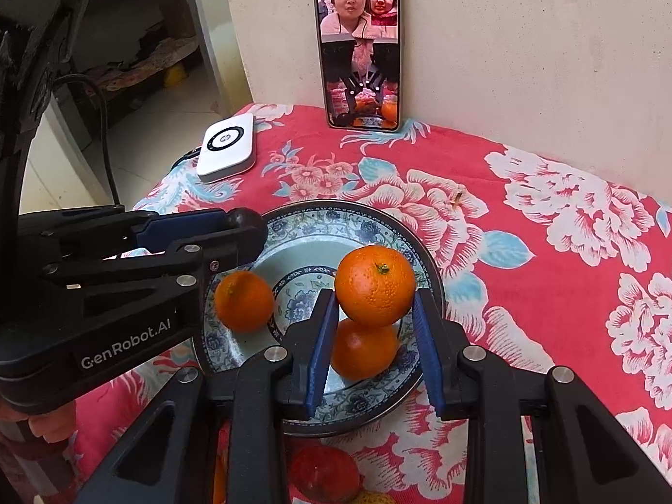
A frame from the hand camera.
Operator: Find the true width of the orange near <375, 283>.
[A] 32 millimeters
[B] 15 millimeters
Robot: A
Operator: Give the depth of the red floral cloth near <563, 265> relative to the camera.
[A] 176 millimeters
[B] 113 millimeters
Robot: A
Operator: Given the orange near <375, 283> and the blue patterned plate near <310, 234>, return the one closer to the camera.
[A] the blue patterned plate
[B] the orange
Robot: B
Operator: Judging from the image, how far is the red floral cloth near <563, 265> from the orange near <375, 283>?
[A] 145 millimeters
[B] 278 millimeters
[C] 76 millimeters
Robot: A
